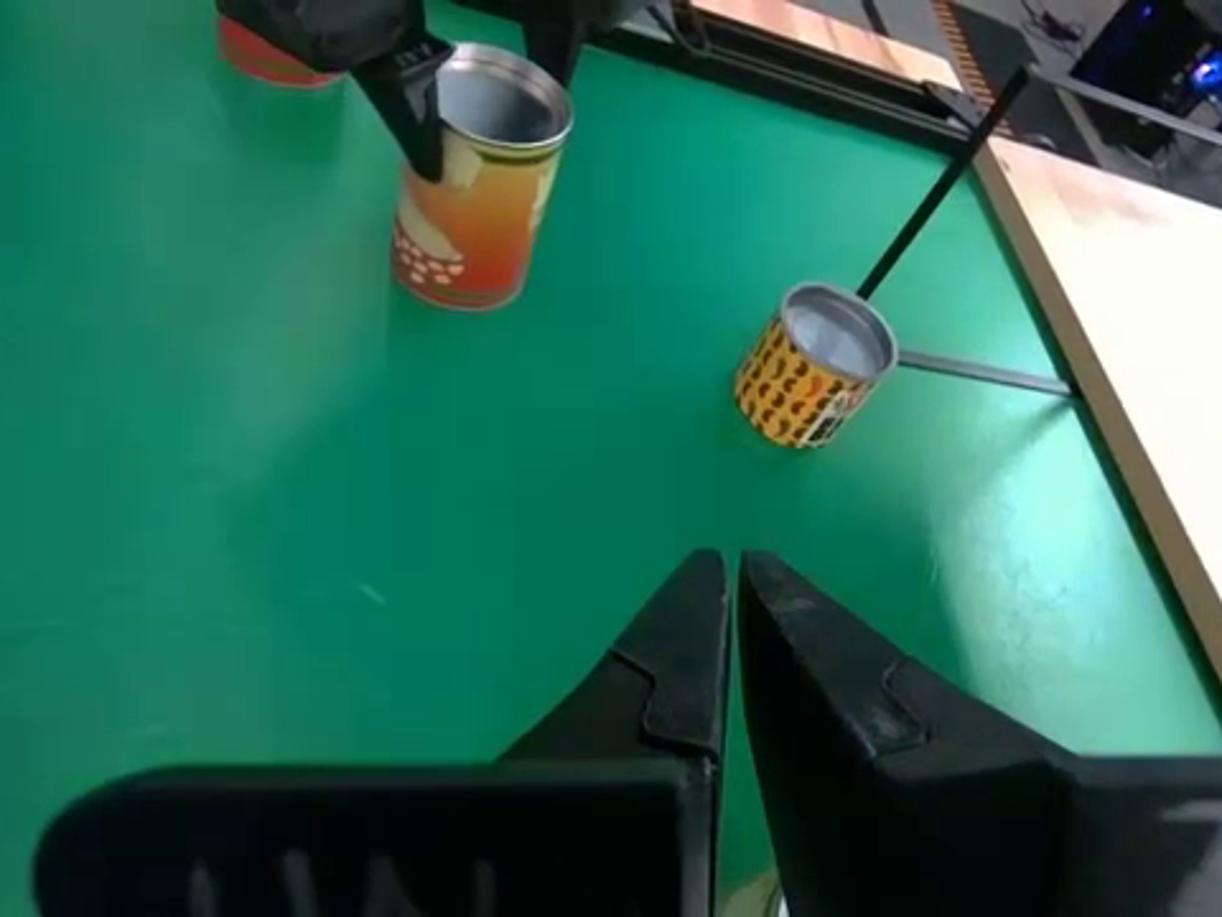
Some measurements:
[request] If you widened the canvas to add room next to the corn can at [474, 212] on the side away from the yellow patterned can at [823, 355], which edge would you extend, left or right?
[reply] left
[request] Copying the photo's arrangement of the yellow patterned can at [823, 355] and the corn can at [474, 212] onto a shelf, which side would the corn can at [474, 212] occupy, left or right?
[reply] left
